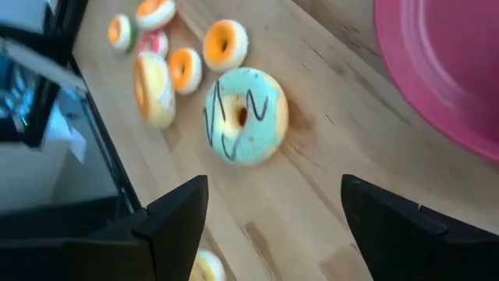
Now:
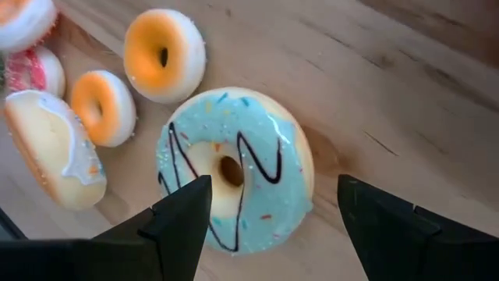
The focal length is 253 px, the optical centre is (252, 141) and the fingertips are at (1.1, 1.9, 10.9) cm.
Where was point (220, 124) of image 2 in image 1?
[241, 84]
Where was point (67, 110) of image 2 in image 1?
[166, 66]
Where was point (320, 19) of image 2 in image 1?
[311, 40]
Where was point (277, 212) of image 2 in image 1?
[257, 138]
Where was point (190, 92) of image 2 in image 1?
[233, 68]
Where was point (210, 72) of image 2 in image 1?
[248, 59]
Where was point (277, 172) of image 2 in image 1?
[262, 114]
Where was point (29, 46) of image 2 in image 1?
[155, 29]
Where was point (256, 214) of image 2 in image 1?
[247, 137]
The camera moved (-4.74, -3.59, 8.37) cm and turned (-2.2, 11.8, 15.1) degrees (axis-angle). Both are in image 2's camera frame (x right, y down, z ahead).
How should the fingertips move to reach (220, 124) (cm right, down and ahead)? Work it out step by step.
In image 1: (241, 84)
Lens distortion: small
Without the rotation = (241, 84) rotated by (2.2, -11.8, -15.1) degrees = (171, 84)
Disparity in x = 171 - 220 = -49 px
Pixels from centre = 171 - 252 = -81 px
Depth = (focal length × move right - pixels from centre × move ahead) / disparity = (253 × (-4.74) - (-81) × 8.37) / (-49) = (-1199.22 - (-677.97)) / (-49) = -521.25 / (-49) = 10.6 cm
Right of the camera = (x - centre x) × depth / focal length = (220 - 252) × 10.6 / 253 = -1.3 cm
Down from the camera = (y - centre y) × depth / focal length = (124 - 141) × 10.6 / 253 = -0.7 cm
Offset = (right, down, depth) - fingertips = (-1.3, -0.7, 10.6) - (1.1, 1.9, 10.9) = (-2.4, -2.6, -0.3) cm
Would closing now pinch that exact spot? no
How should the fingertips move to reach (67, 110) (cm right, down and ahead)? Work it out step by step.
In image 1: (166, 66)
Lens distortion: small
Without the rotation = (166, 66) rotated by (2.2, -11.8, -15.1) degrees = (81, 82)
Disparity in y = 82 - 110 = -28 px
Pixels from centre = 82 - 141 = -59 px
Depth = (focal length × move down - pixels from centre × move ahead) / disparity = (253 × (-3.59) - (-59) × 8.37) / (-28) = (-908.27 - (-493.83)) / (-28) = -414.44 / (-28) = 14.8 cm
Right of the camera ≈ -11.0 cm
Down from the camera ≈ -1.9 cm
Offset = (right, down, depth) - fingertips = (-11.0, -1.9, 14.8) - (1.1, 1.9, 10.9) = (-12.1, -3.8, 3.9) cm
Would closing now pinch that exact spot? no
